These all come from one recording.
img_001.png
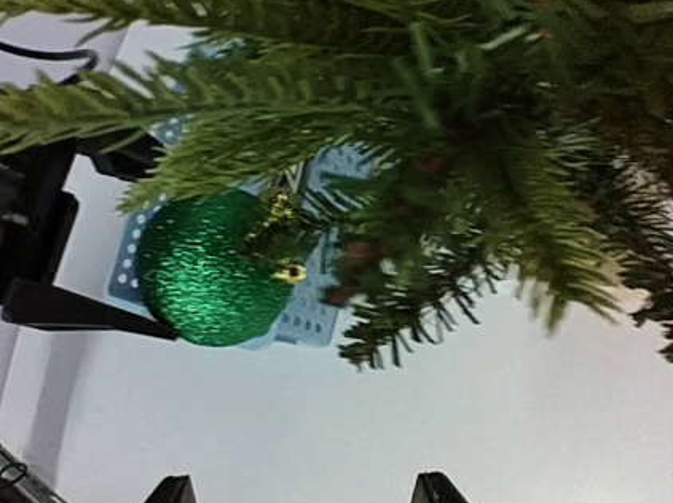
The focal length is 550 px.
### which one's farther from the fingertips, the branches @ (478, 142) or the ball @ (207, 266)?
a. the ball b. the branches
a

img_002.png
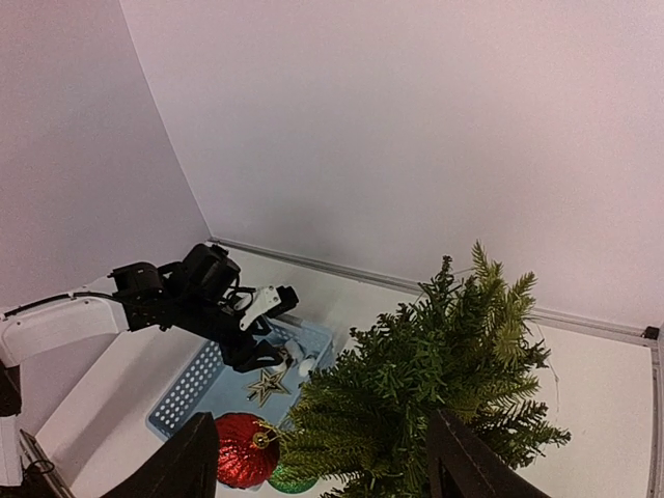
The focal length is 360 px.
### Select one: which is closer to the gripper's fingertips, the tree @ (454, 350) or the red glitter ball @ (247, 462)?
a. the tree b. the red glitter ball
a

